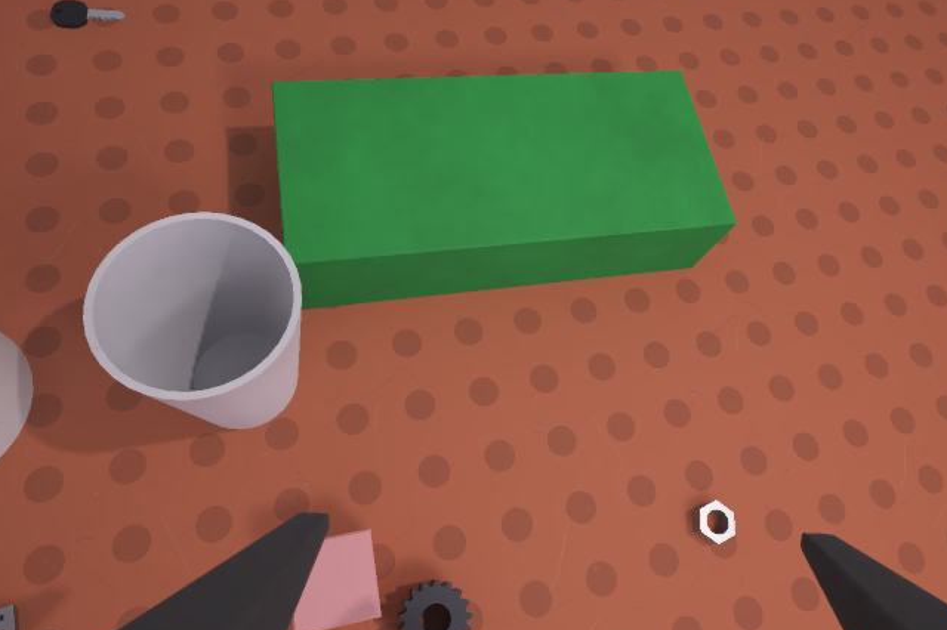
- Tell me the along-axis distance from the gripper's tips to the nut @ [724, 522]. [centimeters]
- 19.2 cm
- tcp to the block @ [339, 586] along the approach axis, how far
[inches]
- 4.5 in
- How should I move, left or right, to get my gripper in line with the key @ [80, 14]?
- Left
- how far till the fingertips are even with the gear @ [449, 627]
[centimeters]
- 12.3 cm
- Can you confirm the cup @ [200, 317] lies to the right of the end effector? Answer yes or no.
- No
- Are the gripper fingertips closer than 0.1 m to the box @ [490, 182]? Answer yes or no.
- No
